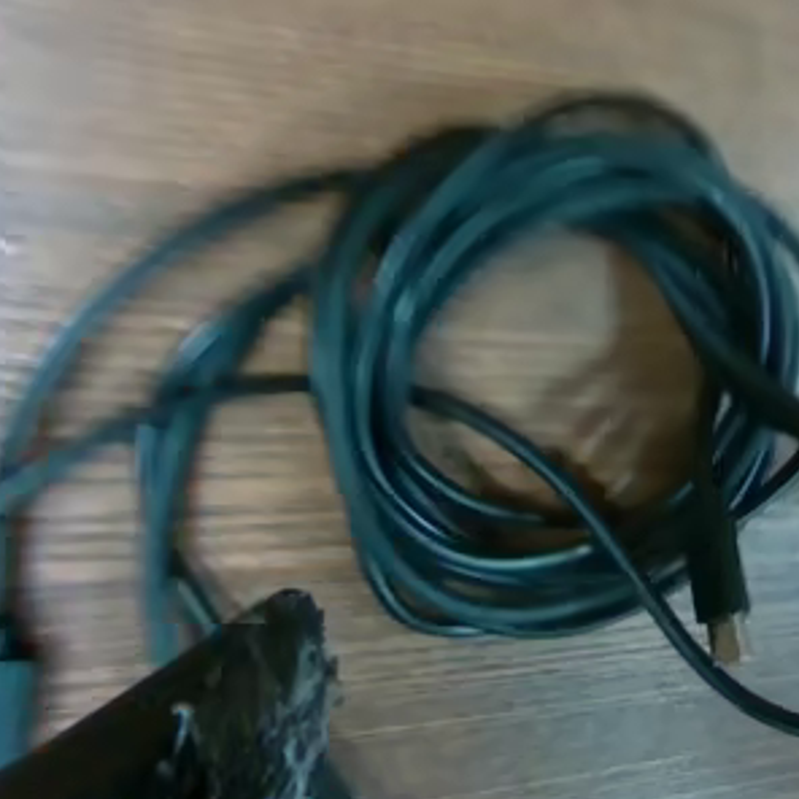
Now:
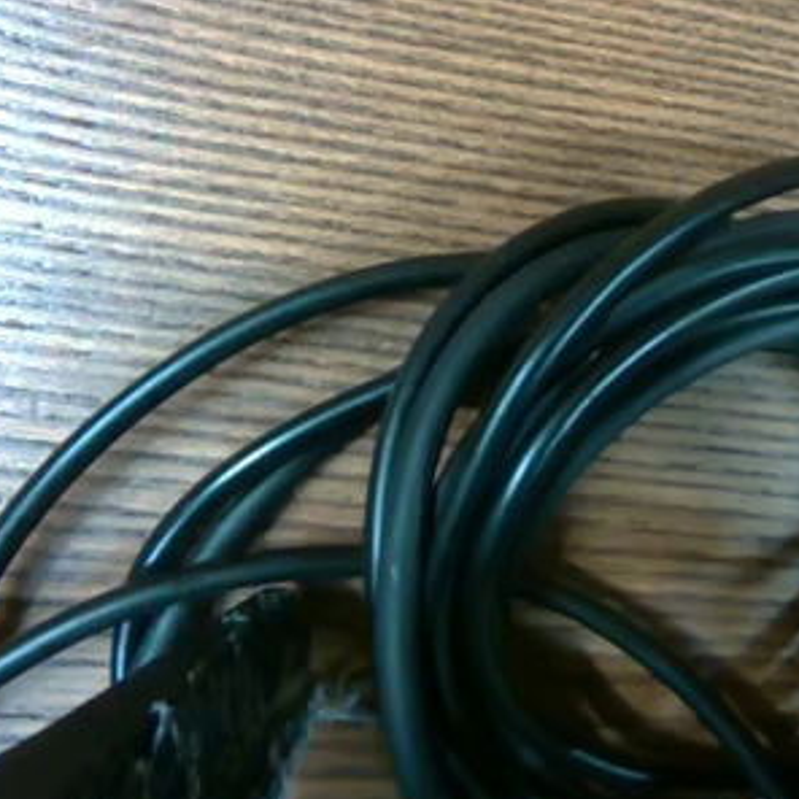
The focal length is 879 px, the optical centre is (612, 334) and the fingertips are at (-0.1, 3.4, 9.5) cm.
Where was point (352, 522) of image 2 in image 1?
[292, 363]
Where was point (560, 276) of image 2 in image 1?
[424, 175]
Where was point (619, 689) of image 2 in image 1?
[478, 470]
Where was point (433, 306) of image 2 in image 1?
[323, 203]
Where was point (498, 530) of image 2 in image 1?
[402, 341]
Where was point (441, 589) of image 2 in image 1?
[364, 384]
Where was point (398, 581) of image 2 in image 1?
[337, 376]
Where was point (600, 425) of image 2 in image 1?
[461, 271]
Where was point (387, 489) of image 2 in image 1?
[322, 314]
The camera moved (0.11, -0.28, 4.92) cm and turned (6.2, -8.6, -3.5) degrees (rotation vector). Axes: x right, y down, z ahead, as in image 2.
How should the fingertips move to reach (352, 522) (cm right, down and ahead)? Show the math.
Same point in image 1: (292, 363)
Lens distortion: small
Without the rotation = (292, 363) rotated by (-6.2, 8.6, 3.5) degrees = (429, 441)
Parallax in y = 441 - 522 = -81 px
Pixels from centre = 441 - 334 = 107 px
Depth = (focal length * move down - pixels from centre * move ahead) / parallax = (879 * (-0.28) - 107 * 4.92) / (-81) = (-246.12 - 526.44) / (-81) = -772.56 / (-81) = 9.5 cm
Right of the camera = (x - centre x) * depth / focal length = (352 - 612) * 9.5 / 879 = -2.8 cm
Down from the camera = (y - centre y) * depth / focal length = (522 - 334) * 9.5 / 879 = 2.0 cm
From the fingertips = (right, down, depth) - fingertips = (-2.8, 2.0, 9.5) - (-0.1, 3.4, 9.5) = (-2.7, -1.4, 0.0) cm
If I closed now, would that point be between the fingertips? maybe
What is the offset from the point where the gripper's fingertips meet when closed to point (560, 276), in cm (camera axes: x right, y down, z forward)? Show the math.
Same point in image 1: (424, 175)
Lens distortion: small
Without the rotation = (424, 175) rotated by (-6.2, 8.6, 3.5) degrees = (567, 267)
Parallax in y = 267 - 276 = -9 px, too small to triangulate
Estimated depth: about 8.7 cm
Right of the camera = (x - centre x) * depth / focal length = (560 - 612) * 8.7 / 879 = -0.5 cm
Down from the camera = (y - centre y) * depth / focal length = (276 - 334) * 8.7 / 879 = -0.6 cm
From the fingertips = (right, down, depth) - fingertips = (-0.5, -0.6, 8.7) - (-0.1, 3.4, 9.5) = (-0.4, -4.0, -0.8) cm
If I closed now, would that point be between the fingertips? no
